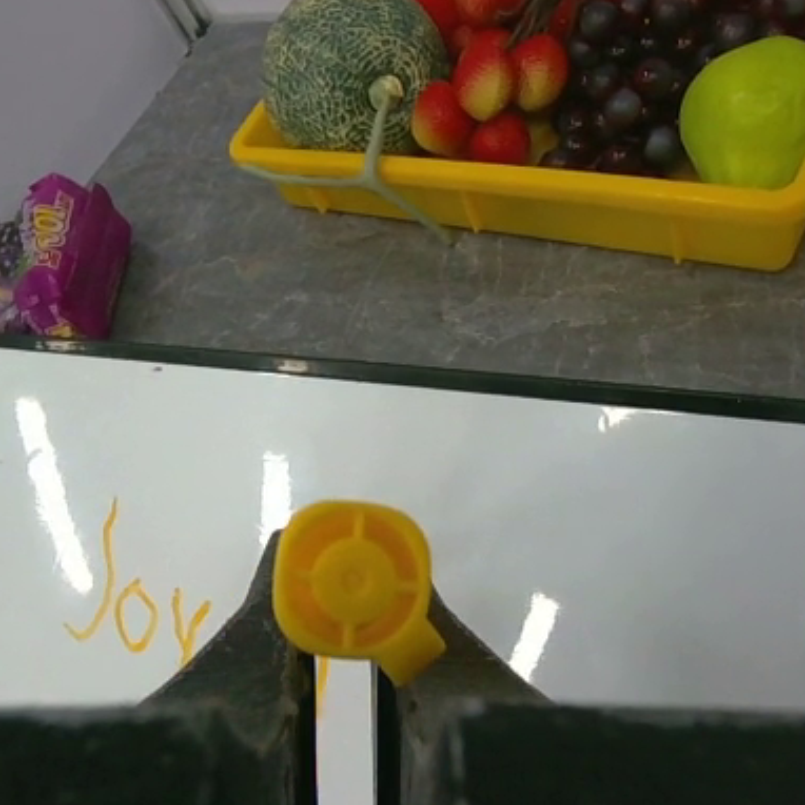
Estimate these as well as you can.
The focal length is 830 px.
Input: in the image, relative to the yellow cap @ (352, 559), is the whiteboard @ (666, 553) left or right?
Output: right
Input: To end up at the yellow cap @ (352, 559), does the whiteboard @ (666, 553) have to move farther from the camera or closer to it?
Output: closer
